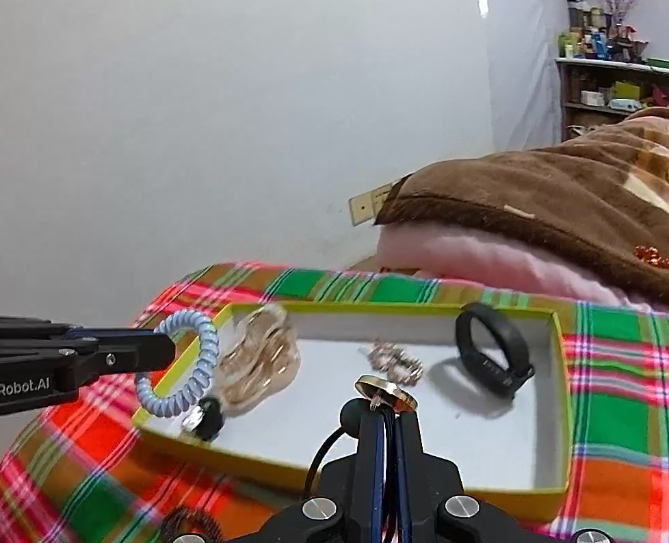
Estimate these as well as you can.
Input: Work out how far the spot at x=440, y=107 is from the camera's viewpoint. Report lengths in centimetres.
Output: ~142.6 cm
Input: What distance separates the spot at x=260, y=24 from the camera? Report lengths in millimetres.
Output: ~969 mm
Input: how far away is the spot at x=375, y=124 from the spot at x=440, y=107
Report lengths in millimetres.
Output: ~315 mm
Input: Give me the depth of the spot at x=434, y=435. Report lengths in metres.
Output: ~0.238 m
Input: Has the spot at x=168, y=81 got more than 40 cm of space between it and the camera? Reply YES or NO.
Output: YES
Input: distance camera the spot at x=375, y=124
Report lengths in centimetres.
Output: ~128.6 cm
